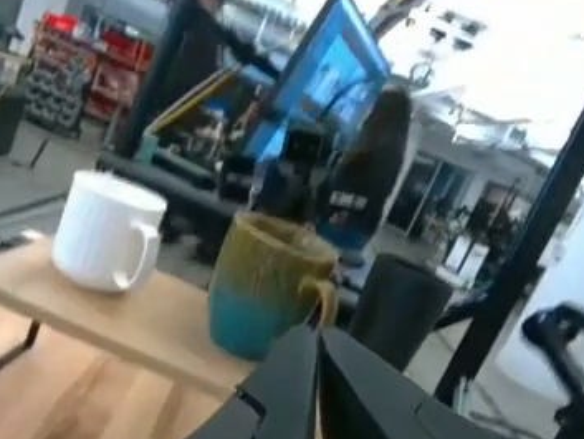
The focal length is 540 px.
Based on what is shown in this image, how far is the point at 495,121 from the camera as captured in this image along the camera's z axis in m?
4.537

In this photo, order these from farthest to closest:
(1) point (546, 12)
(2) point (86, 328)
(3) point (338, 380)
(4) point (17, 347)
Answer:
(1) point (546, 12), (4) point (17, 347), (2) point (86, 328), (3) point (338, 380)

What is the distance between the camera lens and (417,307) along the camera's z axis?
0.502 meters

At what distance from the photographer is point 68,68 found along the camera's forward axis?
182.82 inches

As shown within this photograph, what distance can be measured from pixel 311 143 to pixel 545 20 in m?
4.404

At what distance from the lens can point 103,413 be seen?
1.880ft

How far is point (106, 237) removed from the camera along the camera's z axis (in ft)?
1.517

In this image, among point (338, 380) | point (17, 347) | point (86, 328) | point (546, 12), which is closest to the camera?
point (338, 380)

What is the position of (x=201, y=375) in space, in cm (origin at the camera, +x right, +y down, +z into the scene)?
(-7.5, 12.7, 42.7)

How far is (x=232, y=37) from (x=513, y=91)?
368.7cm

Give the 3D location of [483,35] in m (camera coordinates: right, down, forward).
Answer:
(1.548, -1.483, 4.506)

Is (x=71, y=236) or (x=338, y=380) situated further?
(x=71, y=236)

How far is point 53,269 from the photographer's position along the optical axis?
50.1cm

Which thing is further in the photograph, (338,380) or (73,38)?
(73,38)

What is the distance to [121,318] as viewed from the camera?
462 mm

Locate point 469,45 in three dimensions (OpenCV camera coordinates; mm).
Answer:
(1445, -1419, 4554)

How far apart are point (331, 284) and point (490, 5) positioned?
15.258 ft

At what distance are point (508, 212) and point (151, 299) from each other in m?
4.362

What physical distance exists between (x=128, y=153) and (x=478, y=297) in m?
0.847

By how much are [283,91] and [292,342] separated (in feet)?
3.747

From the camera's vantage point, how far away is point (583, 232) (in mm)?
3763

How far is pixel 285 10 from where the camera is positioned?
186.63 inches

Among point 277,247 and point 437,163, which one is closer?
point 277,247
